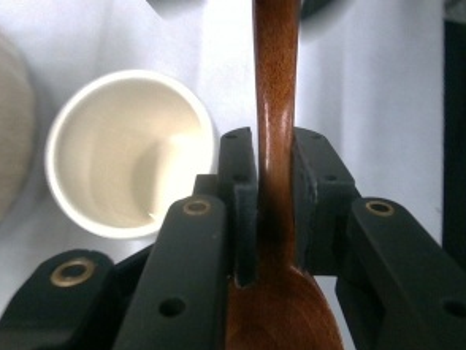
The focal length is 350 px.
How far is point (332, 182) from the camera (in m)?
0.086
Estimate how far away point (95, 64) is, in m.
0.212
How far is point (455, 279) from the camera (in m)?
0.059
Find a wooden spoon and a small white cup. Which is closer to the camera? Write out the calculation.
Wooden spoon: pixel (284, 339), depth: about 10.0 cm
Small white cup: pixel (130, 148), depth: about 17.5 cm
Compare the depths: 10.0 < 17.5
Answer: wooden spoon
